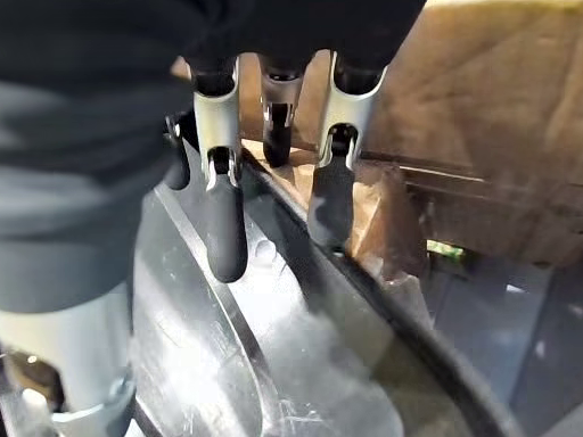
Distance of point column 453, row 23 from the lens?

6.6 inches.

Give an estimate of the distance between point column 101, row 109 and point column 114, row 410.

2.6 inches.

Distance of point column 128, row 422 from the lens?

3.2 inches.

